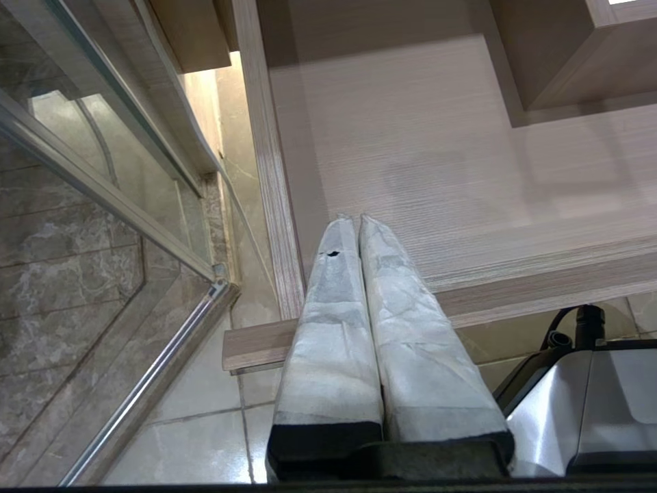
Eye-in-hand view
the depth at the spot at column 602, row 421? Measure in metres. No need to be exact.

0.35

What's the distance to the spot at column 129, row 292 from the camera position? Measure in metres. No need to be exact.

0.55

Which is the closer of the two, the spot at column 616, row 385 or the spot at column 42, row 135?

spot at column 42, row 135

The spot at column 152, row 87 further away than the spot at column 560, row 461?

yes

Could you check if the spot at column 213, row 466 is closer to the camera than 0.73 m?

yes

